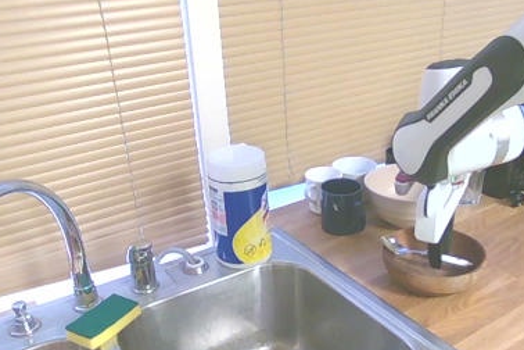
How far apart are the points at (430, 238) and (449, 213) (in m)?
0.074
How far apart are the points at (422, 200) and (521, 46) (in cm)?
31.6
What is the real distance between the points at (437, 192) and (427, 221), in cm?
4.6
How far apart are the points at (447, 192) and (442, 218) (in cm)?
4.1
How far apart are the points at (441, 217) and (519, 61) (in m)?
0.333
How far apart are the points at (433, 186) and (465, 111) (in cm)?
21.4
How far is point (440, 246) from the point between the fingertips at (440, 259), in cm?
7.0
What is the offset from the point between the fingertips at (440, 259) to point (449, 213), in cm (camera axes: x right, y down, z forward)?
-1.0, -8.4, -8.2
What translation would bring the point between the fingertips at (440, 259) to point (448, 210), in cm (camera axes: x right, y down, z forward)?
-1.6, -8.9, -9.3
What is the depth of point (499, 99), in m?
0.569
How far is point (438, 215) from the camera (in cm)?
81.0
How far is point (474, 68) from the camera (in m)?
0.586
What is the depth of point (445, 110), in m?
0.636
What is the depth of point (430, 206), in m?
0.807
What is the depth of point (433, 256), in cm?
91.3
